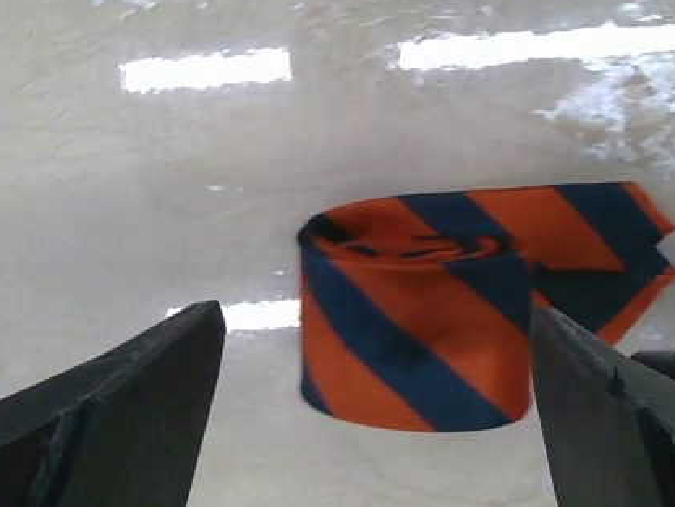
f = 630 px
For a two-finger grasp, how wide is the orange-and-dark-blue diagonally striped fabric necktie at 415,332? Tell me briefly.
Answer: That'd be about 8.7 centimeters.
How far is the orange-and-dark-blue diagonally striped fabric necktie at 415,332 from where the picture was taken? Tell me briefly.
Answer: Somewhere near 19.5 centimeters.
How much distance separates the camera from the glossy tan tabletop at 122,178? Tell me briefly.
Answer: 24.5 centimeters from the camera.
